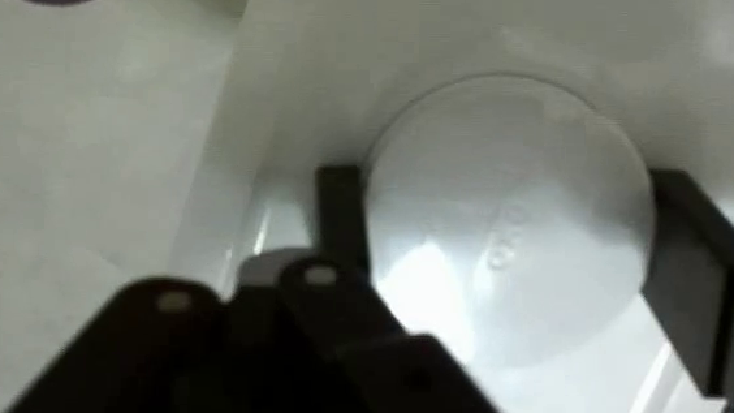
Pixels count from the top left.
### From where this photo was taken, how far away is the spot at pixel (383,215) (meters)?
0.167 meters

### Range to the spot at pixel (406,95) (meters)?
0.172 meters

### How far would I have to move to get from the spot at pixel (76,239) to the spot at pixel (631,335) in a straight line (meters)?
0.256 meters

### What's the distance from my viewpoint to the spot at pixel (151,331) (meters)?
0.111 meters

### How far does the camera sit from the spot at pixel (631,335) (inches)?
7.6 inches

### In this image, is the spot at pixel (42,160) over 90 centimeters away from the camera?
No

